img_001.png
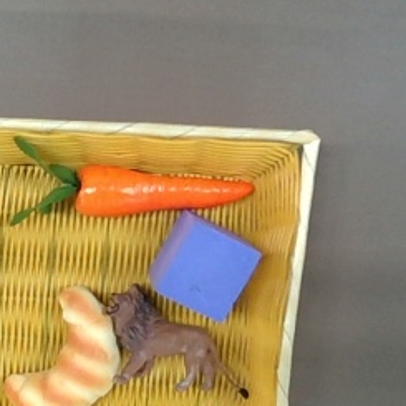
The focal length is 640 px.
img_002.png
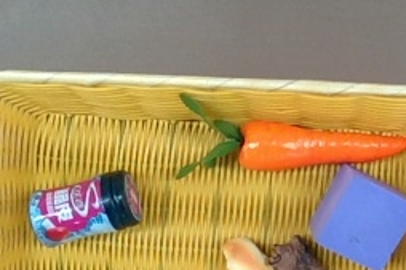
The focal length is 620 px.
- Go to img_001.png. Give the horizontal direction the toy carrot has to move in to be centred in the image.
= right
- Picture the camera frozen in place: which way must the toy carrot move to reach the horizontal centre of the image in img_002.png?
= left
